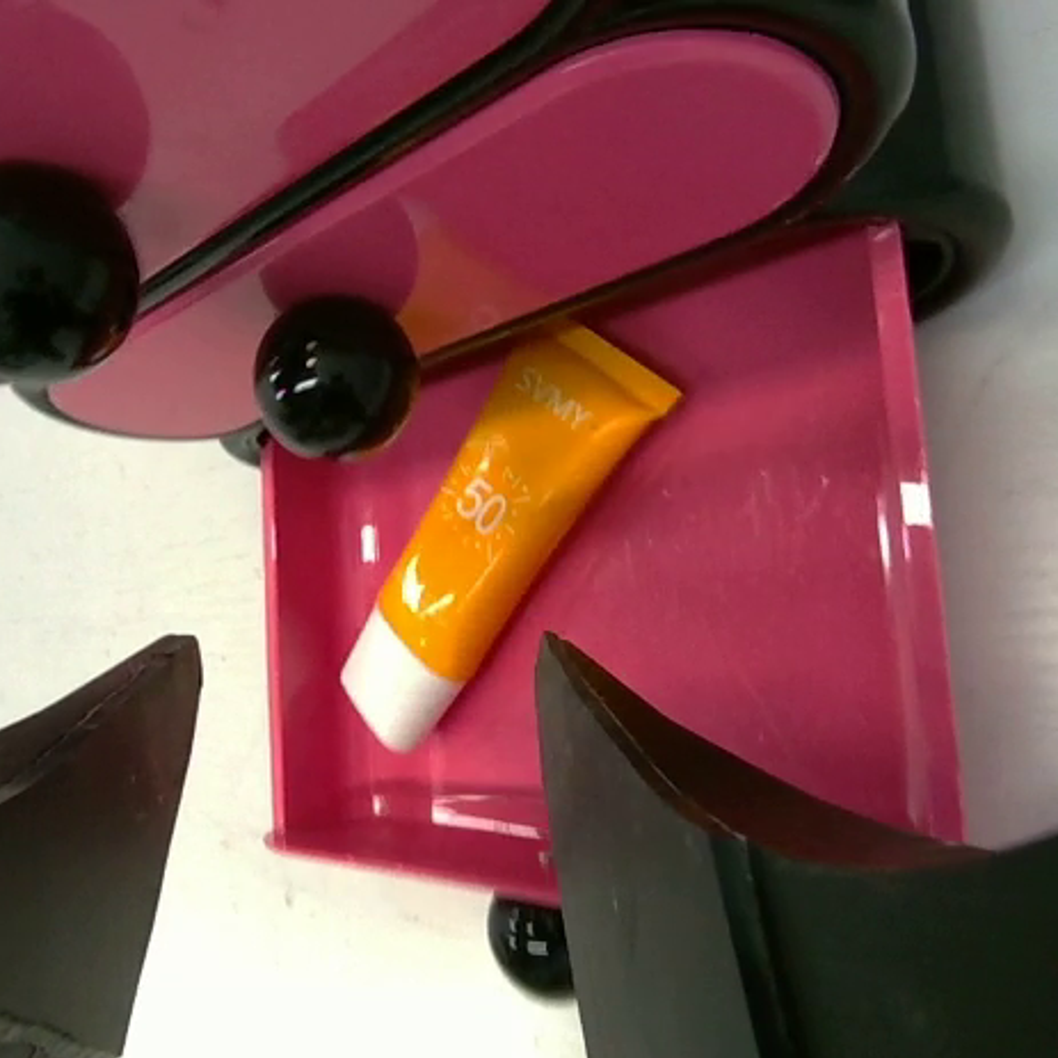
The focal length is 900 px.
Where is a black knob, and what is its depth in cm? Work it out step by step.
Pixel: (23, 252)
Edge pixels: (26, 165), (26, 380)
Size in the image = 380 − 165 = 215 px
Real size ≈ 2.9 cm
Depth = focal length × real size / size in the image = 900 × 2.9 / 215 = 12.1 cm
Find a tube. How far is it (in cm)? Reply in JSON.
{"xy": [572, 401], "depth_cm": 20.9}
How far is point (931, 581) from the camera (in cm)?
14.8
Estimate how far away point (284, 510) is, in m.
0.261
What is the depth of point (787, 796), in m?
0.085
